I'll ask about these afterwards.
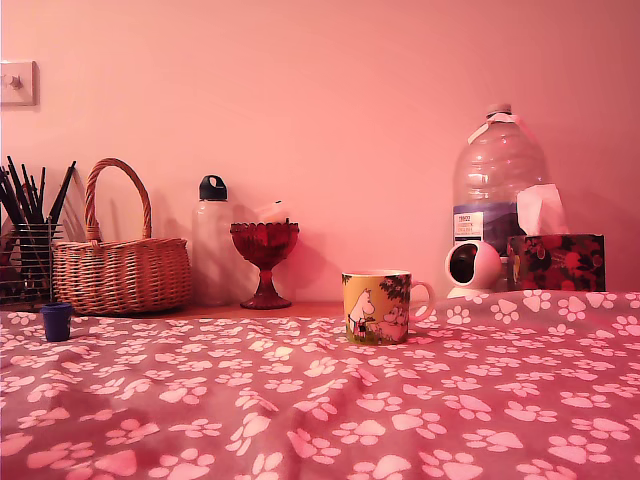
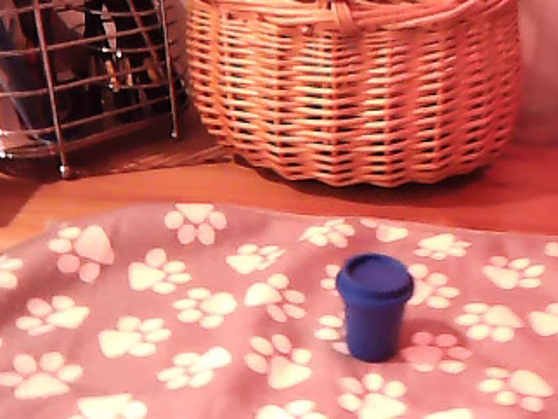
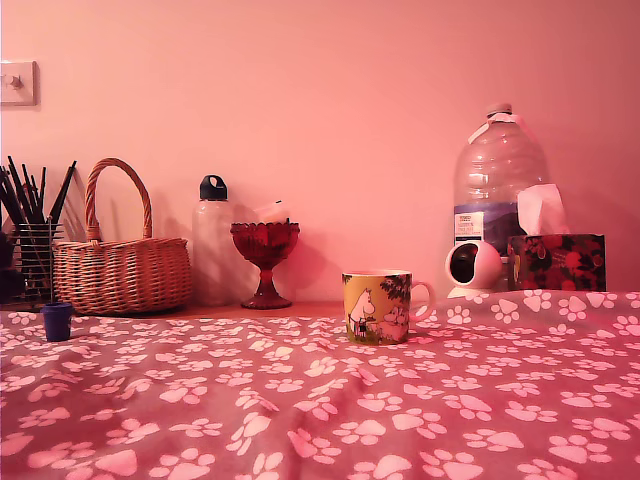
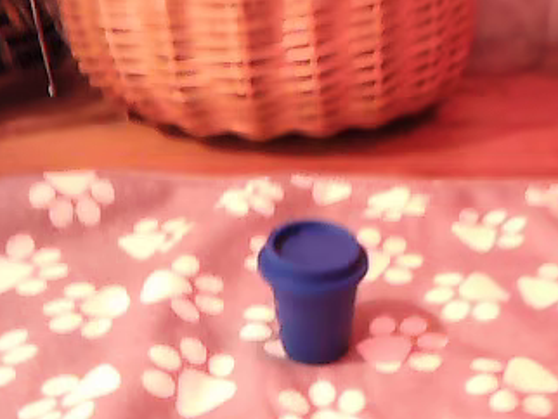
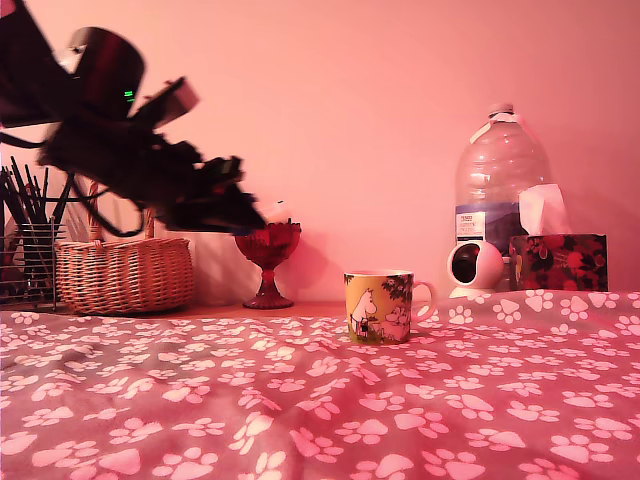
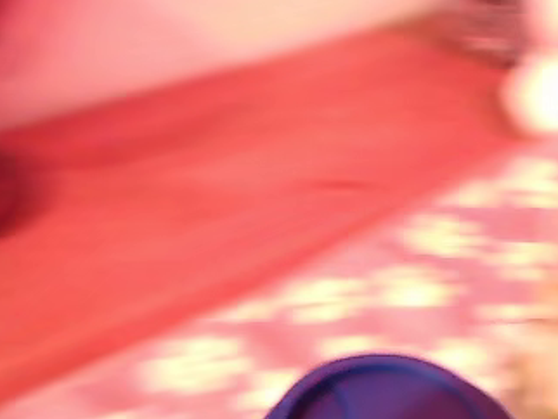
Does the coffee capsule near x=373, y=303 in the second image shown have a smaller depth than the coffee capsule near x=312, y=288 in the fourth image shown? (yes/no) no
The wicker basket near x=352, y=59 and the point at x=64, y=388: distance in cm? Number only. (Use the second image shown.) 24.0
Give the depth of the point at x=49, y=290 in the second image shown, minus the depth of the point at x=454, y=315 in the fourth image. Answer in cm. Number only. 12.2
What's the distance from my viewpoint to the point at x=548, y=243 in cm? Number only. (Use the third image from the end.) 32.4
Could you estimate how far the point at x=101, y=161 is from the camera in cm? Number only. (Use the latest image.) 44.5
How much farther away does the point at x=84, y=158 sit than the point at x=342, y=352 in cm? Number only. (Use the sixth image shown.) 12.4
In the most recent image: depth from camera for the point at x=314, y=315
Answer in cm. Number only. 34.0
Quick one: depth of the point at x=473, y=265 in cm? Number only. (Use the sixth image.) 36.7
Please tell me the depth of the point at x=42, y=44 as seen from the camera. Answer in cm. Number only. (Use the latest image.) 48.9
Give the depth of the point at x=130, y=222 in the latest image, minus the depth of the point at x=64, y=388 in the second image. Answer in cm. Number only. 5.6
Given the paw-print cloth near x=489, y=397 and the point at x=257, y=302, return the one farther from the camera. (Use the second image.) point at x=257, y=302
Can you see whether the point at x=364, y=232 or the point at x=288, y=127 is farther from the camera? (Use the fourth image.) point at x=288, y=127
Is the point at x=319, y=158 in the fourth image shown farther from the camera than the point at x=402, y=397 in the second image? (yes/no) yes
